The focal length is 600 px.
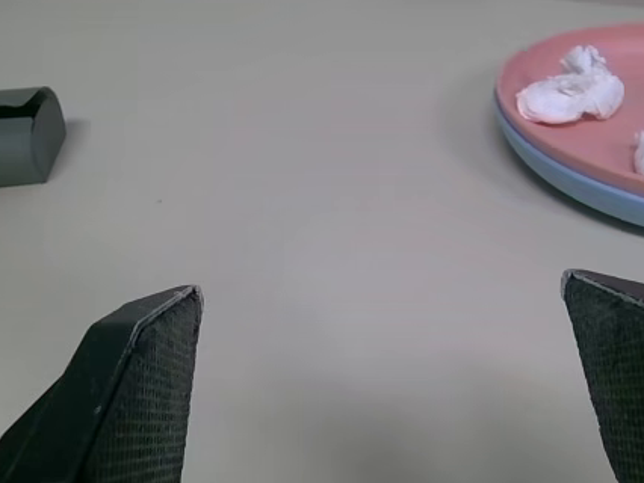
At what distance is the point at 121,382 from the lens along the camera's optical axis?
0.217 ft

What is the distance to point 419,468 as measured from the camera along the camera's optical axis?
16.4 cm

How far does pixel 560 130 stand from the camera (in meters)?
0.316

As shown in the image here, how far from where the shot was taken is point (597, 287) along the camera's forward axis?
0.295ft

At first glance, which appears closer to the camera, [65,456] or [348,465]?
[65,456]

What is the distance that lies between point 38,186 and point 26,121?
1.30 inches

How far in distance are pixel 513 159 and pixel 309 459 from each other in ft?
0.664

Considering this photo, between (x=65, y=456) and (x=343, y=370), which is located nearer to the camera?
(x=65, y=456)

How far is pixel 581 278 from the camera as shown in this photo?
96mm

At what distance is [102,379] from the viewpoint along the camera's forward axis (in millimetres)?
66

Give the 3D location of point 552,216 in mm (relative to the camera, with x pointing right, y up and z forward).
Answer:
(104, 11, 268)

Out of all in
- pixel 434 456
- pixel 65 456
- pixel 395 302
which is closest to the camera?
pixel 65 456

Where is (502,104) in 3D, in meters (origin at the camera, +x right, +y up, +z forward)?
(0.090, 0.068, 0.297)

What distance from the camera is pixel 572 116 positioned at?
1.035 feet

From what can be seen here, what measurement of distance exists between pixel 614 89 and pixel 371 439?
0.244 meters

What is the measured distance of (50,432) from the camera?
60mm

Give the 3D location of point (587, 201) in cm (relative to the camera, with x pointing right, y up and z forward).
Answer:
(11.6, 1.8, 26.0)

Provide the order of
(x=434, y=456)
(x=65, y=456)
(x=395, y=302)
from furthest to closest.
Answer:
(x=395, y=302) → (x=434, y=456) → (x=65, y=456)

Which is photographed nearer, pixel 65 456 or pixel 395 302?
pixel 65 456

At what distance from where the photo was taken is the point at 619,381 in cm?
8.3

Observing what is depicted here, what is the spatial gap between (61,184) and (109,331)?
26.4cm

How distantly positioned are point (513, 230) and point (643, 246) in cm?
5.3

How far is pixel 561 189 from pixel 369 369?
137 mm
